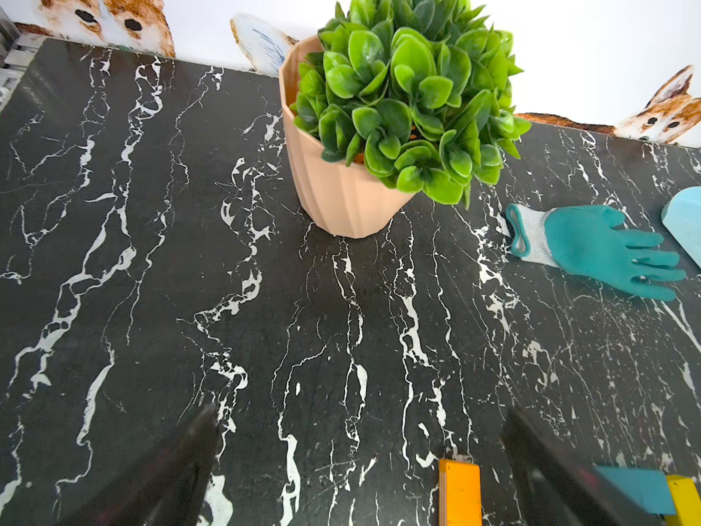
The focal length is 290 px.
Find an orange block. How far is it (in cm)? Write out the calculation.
Position in the image: (458, 493)
Edge pixels: (439, 492), (480, 492)
Size in the image = 480 - 439 = 41 px
Actual size ~ 3.2 cm
Depth = focal length * actual size / size in the image = 290 * 3.2 / 41 = 22.6 cm
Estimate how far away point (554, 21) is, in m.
0.360
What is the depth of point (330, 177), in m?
0.205
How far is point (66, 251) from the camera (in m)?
0.242
